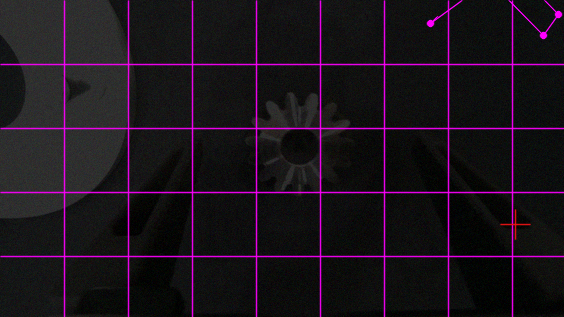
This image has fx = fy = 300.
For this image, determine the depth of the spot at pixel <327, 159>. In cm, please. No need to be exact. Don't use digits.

Twelve centimetres.

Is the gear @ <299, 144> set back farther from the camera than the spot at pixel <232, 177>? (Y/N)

N.

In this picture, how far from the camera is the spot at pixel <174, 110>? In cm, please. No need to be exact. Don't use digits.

Fourteen centimetres.

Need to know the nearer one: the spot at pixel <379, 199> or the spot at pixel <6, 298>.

The spot at pixel <379, 199>.

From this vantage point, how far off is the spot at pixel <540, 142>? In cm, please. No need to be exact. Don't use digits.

Fourteen centimetres.

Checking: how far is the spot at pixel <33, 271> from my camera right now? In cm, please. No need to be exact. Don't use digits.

Seventeen centimetres.

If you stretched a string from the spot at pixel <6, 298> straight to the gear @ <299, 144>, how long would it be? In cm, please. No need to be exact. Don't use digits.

Nineteen centimetres.

